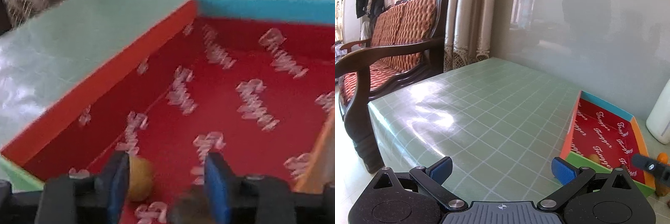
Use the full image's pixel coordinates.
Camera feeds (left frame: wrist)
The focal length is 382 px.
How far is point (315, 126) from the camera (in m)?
0.24
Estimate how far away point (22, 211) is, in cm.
8.3
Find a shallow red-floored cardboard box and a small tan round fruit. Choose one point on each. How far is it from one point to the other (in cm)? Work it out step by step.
Shallow red-floored cardboard box: pixel (251, 81), depth ≈ 30.6 cm
Small tan round fruit: pixel (140, 179), depth ≈ 21.3 cm
Offset in the image plane ≈ 10.0 cm
Depth offset = 30.6 - 21.3 = 9.3 cm
Straight-line distance = √(offset in the image plane² + depth offset²) = √(10.0² + 9.3²) = 13.7 cm
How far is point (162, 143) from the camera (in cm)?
26.8
